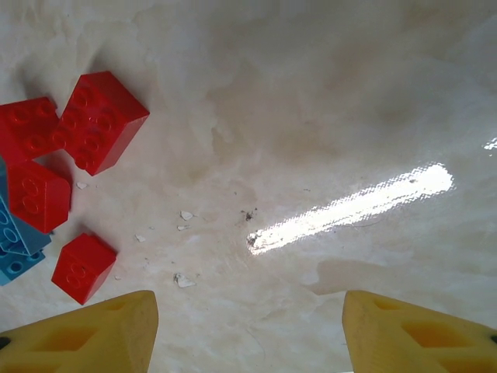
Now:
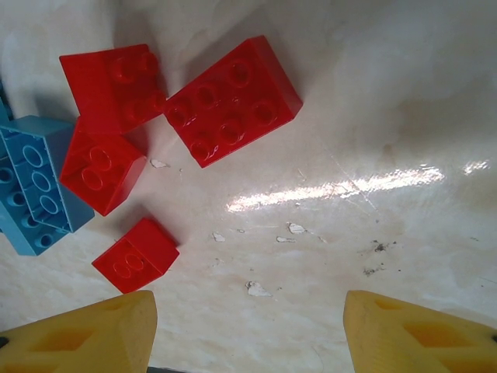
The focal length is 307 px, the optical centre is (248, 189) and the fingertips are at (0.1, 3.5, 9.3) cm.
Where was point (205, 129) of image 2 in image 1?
[81, 145]
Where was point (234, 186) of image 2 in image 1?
[133, 191]
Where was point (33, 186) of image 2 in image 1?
out of view
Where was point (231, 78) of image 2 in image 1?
[78, 104]
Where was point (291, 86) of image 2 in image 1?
[135, 101]
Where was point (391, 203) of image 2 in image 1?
[238, 175]
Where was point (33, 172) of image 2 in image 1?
out of view
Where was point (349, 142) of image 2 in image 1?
[189, 133]
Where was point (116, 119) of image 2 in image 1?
[19, 150]
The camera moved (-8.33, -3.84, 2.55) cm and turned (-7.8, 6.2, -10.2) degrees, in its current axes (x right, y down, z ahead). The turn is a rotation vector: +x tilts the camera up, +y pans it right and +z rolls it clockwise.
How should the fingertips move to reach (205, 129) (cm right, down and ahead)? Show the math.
Match in image 1: (81, 145)
Lens distortion: small
Without the rotation = (81, 145) rotated by (7.8, -6.2, 10.2) degrees = (44, 61)
Parallax in x = 44 - 205 = -161 px
Pixels from centre = 44 - 248 = -204 px
Depth = (focal length * move right - pixels from centre * move ahead) / parallax = (307 * (-8.33) - (-204) * 2.55) / (-161) = (-2557.31 - (-520.2)) / (-161) = -2037.11 / (-161) = 12.7 cm
Right of the camera = (x - centre x) * depth / focal length = (205 - 248) * 12.7 / 307 = -1.8 cm
Down from the camera = (y - centre y) * depth / focal length = (129 - 189) * 12.7 / 307 = -2.5 cm
From the fingertips = (right, down, depth) - fingertips = (-1.8, -2.5, 12.7) - (0.1, 3.5, 9.3) = (-1.9, -6.0, 3.4) cm
Would closing now pinch that exact spot? no
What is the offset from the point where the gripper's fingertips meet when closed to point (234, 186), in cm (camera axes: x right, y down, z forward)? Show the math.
Match in image 1: (133, 191)
Lens distortion: small
Without the rotation = (133, 191) rotated by (7.8, -6.2, 10.2) degrees = (97, 123)
Parallax in x = 97 - 234 = -137 px
Pixels from centre = 97 - 248 = -151 px
Depth = (focal length * move right - pixels from centre * move ahead) / parallax = (307 * (-8.33) - (-151) * 2.55) / (-137) = (-2557.31 - (-385.05)) / (-137) = -2172.26 / (-137) = 15.9 cm
Right of the camera = (x - centre x) * depth / focal length = (234 - 248) * 15.9 / 307 = -0.7 cm
Down from the camera = (y - centre y) * depth / focal length = (186 - 189) * 15.9 / 307 = -0.2 cm
From the fingertips = (right, down, depth) - fingertips = (-0.7, -0.2, 15.9) - (0.1, 3.5, 9.3) = (-0.8, -3.7, 6.6) cm
Would closing now pinch that exact spot? no
